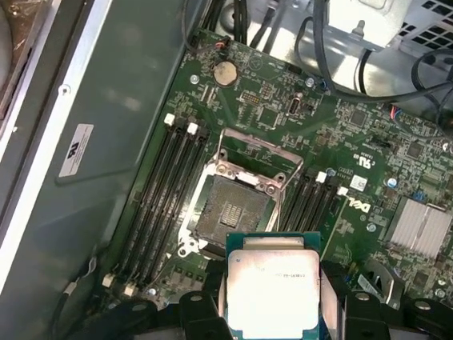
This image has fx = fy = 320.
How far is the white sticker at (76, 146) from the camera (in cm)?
17.5
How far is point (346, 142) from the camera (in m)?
0.28
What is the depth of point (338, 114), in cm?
28.1
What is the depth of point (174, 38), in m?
0.24
